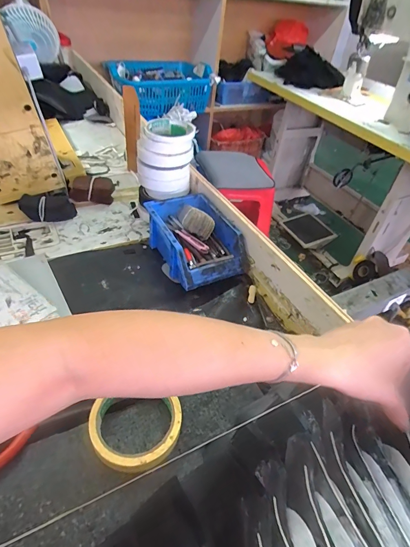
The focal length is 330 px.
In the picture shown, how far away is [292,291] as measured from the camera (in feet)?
1.57

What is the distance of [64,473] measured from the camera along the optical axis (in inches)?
12.48

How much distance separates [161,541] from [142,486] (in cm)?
5.7

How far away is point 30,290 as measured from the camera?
46.8cm

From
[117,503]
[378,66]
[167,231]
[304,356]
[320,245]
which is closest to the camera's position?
[304,356]

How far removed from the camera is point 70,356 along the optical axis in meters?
0.21

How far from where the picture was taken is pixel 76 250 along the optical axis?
592 millimetres

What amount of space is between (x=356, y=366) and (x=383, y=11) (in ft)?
5.93

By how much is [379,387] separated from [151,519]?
0.23 metres

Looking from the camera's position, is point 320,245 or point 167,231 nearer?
point 167,231

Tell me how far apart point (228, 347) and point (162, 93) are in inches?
76.19

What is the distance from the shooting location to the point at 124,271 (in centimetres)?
56.4

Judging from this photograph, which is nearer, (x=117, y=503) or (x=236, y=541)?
(x=236, y=541)

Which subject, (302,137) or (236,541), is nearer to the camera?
(236,541)

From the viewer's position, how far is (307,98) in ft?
6.47

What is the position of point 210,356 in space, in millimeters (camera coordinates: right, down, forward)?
(4, 62, 245)

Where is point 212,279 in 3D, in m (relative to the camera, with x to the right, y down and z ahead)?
(0.012, 0.009, 0.528)

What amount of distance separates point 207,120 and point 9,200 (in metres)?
1.79

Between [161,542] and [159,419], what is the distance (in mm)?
115

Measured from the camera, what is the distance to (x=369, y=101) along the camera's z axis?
73.47 inches

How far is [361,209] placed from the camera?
2039 mm

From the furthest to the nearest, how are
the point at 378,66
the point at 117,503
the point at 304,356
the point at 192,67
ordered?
the point at 192,67 → the point at 378,66 → the point at 117,503 → the point at 304,356

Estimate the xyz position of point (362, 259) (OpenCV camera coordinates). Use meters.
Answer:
(0.832, -0.072, 1.721)
